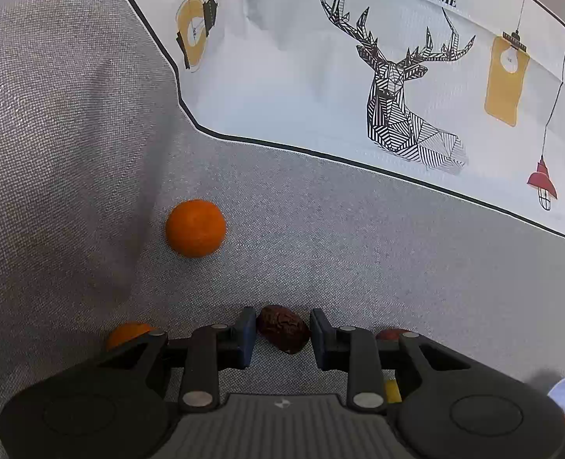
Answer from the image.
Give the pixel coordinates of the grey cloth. (371, 233)
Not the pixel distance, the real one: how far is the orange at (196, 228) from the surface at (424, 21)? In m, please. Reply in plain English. About 0.325 m.
